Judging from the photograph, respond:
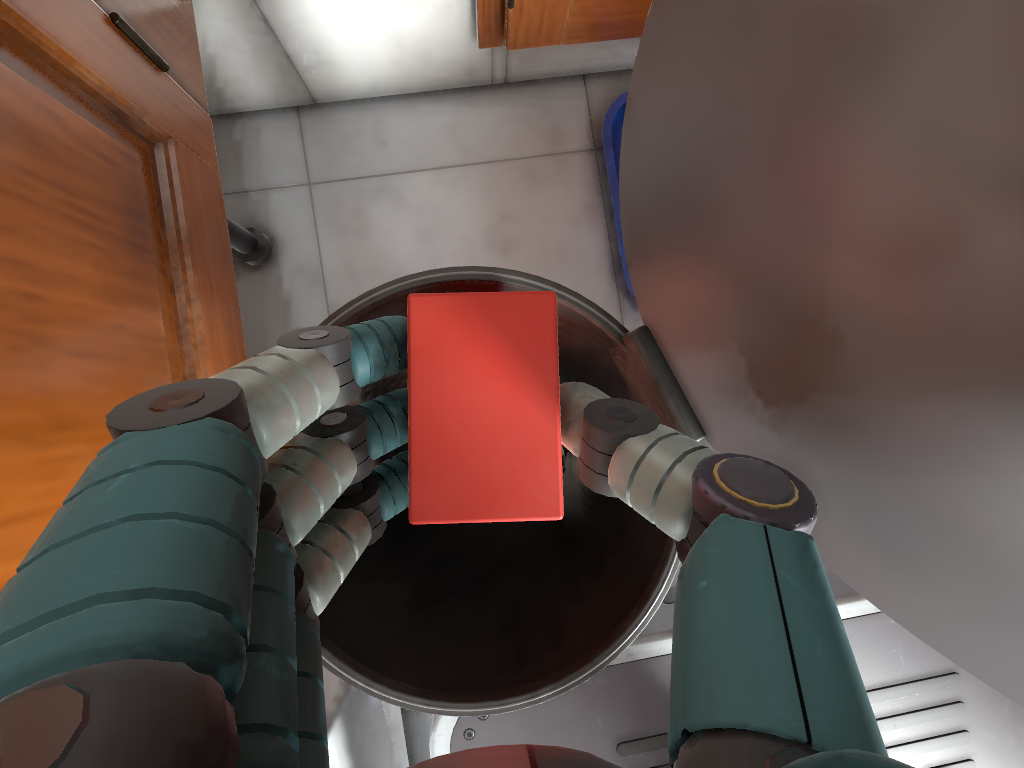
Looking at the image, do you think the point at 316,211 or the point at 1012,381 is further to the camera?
the point at 316,211

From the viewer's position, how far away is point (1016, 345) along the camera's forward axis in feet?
0.272

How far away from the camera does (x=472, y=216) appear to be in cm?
57.1

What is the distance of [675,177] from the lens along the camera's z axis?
0.145m

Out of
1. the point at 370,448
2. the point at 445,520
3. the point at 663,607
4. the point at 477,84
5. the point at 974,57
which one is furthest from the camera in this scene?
the point at 477,84

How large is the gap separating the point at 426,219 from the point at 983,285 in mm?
572

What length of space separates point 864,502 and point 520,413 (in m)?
0.124

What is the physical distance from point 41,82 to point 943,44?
40.4cm

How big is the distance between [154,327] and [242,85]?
0.423 m

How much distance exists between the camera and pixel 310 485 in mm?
139

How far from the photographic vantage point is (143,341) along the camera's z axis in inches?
10.62

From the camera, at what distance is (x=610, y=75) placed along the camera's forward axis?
586 millimetres

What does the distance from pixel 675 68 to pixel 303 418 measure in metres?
0.160

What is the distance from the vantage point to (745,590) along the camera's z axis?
0.303 ft

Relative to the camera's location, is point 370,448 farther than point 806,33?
Yes

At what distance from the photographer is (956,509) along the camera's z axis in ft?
0.366

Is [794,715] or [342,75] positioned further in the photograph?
[342,75]

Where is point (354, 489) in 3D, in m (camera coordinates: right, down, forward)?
(-0.072, 0.048, 0.182)

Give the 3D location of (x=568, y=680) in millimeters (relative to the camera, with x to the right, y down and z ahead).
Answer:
(31, 164, 222)

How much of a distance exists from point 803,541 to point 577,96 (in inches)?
26.05

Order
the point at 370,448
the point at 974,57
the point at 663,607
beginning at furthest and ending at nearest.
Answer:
the point at 663,607, the point at 370,448, the point at 974,57

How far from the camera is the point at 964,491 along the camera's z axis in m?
0.107

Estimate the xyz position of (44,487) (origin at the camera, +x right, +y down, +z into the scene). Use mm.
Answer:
(-232, 51, 198)
